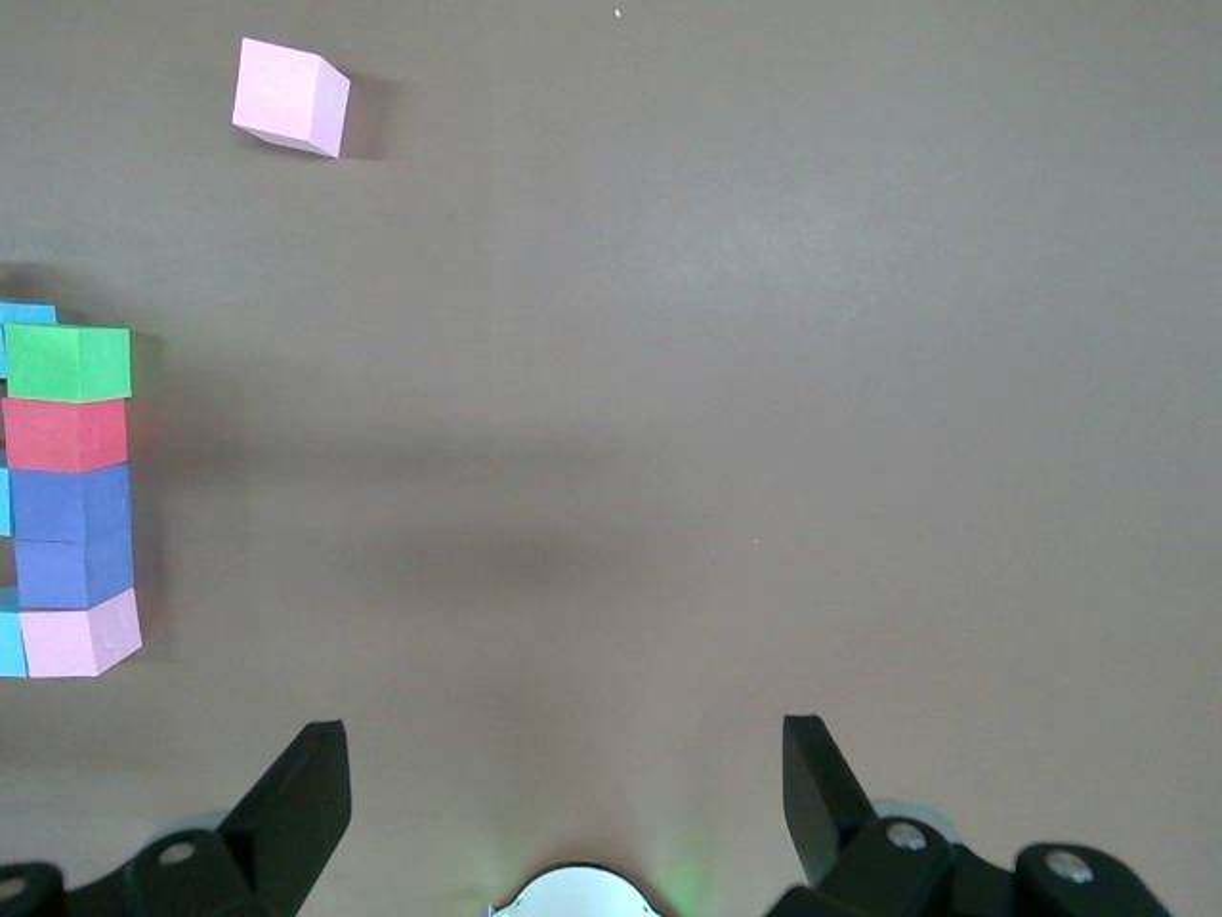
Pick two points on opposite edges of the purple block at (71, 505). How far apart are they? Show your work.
True span ≈ 5.8 cm
Endpoints: (70, 475), (74, 542)
Span in pixels = √((74 − 70)² + (542 − 475)²) = 67 px
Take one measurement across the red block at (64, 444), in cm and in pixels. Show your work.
True span ≈ 5.6 cm
Endpoints: (64, 470), (65, 403)
Span in pixels = √((65 − 64)² + (470 − 403)²) = 67 px
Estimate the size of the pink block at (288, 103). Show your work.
True span ≈ 6.9 cm
Endpoints: (279, 145), (301, 52)
Span in pixels = √((301 − 279)² + (145 − 52)²) = 96 px
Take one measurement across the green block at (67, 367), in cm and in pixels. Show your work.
True span ≈ 6.0 cm
Endpoints: (67, 325), (67, 400)
Span in pixels = 400 − 325 = 75 px
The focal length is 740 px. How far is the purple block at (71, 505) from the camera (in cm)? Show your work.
Depth = focal length × true span / span in pixels = 740 × 5.8 / 67 = 64.1 cm
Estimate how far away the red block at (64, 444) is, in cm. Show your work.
Depth = focal length × true span / span in pixels = 740 × 5.6 / 67 = 61.9 cm
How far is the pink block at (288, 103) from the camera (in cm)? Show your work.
Depth = focal length × true span / span in pixels = 740 × 6.9 / 96 = 53.2 cm
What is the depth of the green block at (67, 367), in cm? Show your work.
Depth = focal length × true span / span in pixels = 740 × 6.0 / 75 = 59.2 cm
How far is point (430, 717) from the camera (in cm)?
70.4
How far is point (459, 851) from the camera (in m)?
0.729
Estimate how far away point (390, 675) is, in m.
0.697
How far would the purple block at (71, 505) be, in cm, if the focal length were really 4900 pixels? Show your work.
Depth = focal length × true span / span in pixels = 4900 × 5.8 / 67 = 424.2 cm
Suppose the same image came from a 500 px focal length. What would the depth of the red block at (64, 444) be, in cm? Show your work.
Depth = focal length × true span / span in pixels = 500 × 5.6 / 67 = 41.8 cm
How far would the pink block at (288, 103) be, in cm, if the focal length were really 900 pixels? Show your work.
Depth = focal length × true span / span in pixels = 900 × 6.9 / 96 = 64.7 cm
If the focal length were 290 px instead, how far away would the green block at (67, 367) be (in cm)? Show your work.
Depth = focal length × true span / span in pixels = 290 × 6.0 / 75 = 23.2 cm
